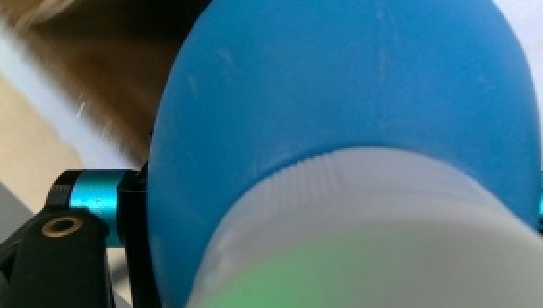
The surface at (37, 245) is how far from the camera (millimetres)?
78 millimetres.
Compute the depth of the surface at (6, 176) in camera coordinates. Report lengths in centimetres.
31.6 centimetres.
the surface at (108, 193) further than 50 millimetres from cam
Yes.
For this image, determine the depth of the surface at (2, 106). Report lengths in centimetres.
29.7 centimetres.
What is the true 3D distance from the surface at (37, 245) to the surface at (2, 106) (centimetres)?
27.0 centimetres.
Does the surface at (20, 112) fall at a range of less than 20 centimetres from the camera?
No.
